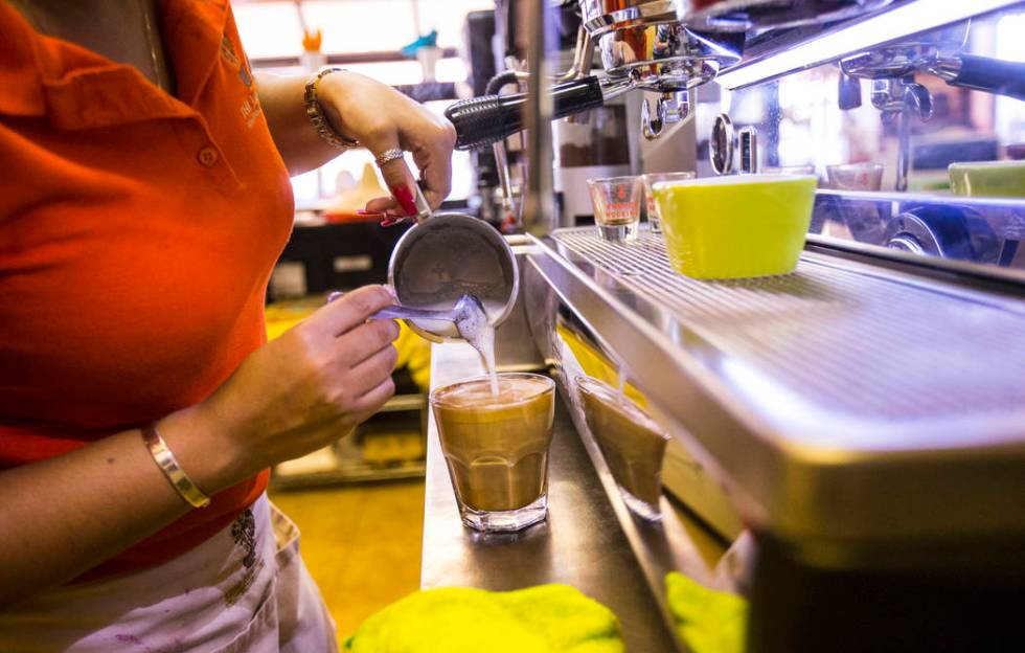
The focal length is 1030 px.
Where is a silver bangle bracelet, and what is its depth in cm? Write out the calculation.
Pixel: (173, 468)
Endpoints: (142, 427), (201, 507)
Apparent size = √((201 - 142)² + (507 - 427)²) = 99 px
True size ≈ 5.9 cm
Depth = focal length × true size / apparent size = 1030 × 5.9 / 99 = 61.4 cm
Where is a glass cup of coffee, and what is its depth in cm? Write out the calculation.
Pixel: (498, 448)
Endpoints: (490, 377), (504, 532)
Apparent size = √((504 - 490)² + (532 - 377)²) = 156 px
True size ≈ 10.3 cm
Depth = focal length × true size / apparent size = 1030 × 10.3 / 156 = 68.0 cm
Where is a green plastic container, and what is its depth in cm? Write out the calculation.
Pixel: (735, 223)
Endpoints: (662, 229), (811, 217)
Apparent size = √((811 - 662)² + (229 - 217)²) = 149 px
True size ≈ 9.4 cm
Depth = focal length × true size / apparent size = 1030 × 9.4 / 149 = 65.0 cm
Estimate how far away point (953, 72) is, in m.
0.637
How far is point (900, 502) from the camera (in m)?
0.386
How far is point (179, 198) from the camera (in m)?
0.661
